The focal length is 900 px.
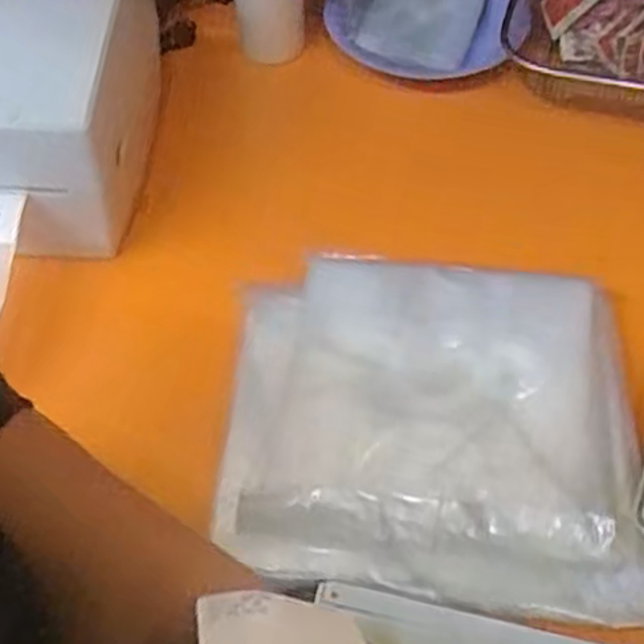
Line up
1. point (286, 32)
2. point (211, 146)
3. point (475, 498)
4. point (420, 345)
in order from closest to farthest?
point (475, 498) < point (420, 345) < point (286, 32) < point (211, 146)

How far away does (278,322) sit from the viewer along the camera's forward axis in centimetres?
63.0

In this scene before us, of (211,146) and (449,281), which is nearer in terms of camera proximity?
(449,281)

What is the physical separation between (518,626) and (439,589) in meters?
0.049

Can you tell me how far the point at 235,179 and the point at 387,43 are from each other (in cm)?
24.2

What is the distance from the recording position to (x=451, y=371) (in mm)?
584

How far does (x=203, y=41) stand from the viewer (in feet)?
3.048

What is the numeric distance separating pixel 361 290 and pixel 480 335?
3.63 inches

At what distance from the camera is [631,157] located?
830 mm

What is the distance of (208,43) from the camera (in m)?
0.928

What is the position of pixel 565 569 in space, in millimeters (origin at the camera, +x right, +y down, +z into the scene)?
(140, 142, 521)

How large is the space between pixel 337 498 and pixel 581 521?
143mm

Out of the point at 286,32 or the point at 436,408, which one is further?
the point at 286,32

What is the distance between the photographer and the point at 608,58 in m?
0.831

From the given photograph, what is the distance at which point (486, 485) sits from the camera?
0.540 metres

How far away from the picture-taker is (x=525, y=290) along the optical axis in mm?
616

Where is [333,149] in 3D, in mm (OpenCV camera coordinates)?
(12, -186, 965)

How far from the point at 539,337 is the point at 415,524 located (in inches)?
5.89

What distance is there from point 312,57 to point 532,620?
576 millimetres

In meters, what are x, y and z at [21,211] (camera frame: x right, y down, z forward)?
(-0.212, -0.079, 0.644)

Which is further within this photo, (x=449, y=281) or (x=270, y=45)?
(x=270, y=45)

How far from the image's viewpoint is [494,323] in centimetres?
60.1

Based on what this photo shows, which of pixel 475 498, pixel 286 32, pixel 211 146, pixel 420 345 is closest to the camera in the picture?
pixel 475 498
